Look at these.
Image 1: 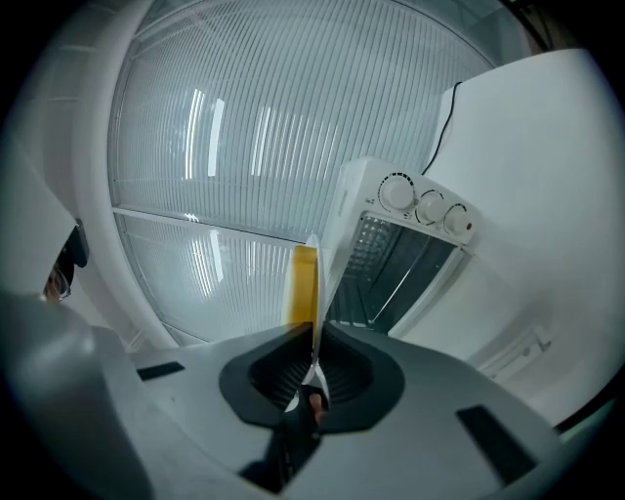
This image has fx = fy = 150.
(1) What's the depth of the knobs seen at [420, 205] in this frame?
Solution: 17.8 cm
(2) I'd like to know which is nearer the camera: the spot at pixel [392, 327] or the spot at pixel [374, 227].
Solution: The spot at pixel [392, 327]
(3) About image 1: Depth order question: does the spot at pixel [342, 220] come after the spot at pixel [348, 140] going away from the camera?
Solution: No
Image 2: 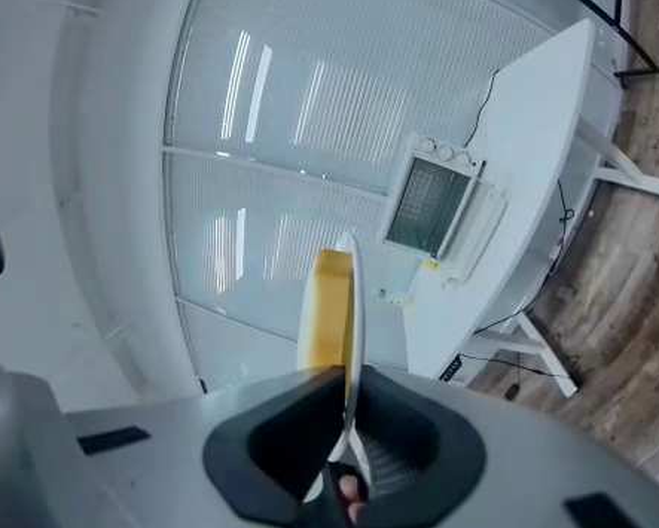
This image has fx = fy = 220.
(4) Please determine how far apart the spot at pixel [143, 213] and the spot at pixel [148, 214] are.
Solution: 5.2 cm
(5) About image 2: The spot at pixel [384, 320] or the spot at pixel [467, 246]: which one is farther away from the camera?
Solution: The spot at pixel [384, 320]
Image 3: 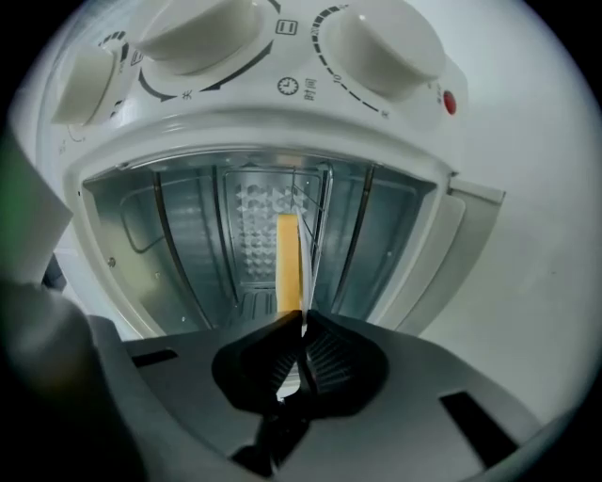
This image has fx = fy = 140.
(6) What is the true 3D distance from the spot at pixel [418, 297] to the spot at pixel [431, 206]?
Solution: 7.6 cm
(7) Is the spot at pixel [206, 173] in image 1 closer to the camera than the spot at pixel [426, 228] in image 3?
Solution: No
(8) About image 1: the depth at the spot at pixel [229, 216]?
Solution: 49.3 cm
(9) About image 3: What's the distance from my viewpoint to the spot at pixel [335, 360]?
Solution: 6.7 cm
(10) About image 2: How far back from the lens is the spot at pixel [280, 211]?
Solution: 113.6 cm
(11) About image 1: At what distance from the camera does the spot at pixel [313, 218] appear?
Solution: 49.2 cm
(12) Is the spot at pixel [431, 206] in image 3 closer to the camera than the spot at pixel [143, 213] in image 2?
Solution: Yes
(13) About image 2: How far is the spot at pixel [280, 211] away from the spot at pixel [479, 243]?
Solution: 92.3 cm
